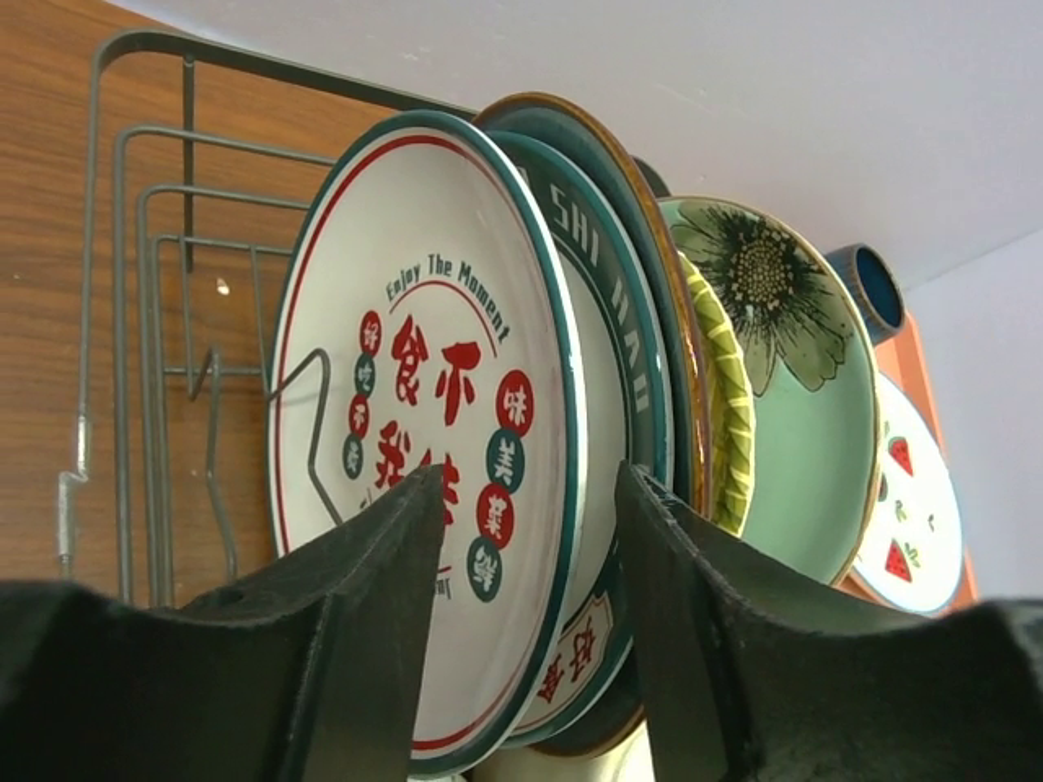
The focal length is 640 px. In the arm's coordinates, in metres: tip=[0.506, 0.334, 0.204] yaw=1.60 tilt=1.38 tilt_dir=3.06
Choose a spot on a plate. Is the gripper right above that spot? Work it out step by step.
Plate: pixel (426, 281)
Spot straight below the gripper: (528, 478)
Error right in the picture ≈ -0.020 m
Error up in the picture ≈ 0.066 m
Picture right, in the arm's axes = (cos(yaw), sin(yaw)) = (cos(1.60), sin(1.60)) = (-0.029, 1.000)
Picture up, in the arm's axes = (-sin(yaw), cos(yaw)) = (-1.000, -0.029)
Move = error right × picture right + error up × picture up = -0.020 × (-0.029, 1.000) + 0.066 × (-1.000, -0.029) = (-0.065, -0.022) m
Target = tip + move = (0.506, 0.334) + (-0.065, -0.022) = (0.441, 0.312) m
Length of the move = √((-0.065)² + (-0.022)²) = 0.069 m
Lined up (within 0.02 m)? 0.069 ≥ 0.02, so no
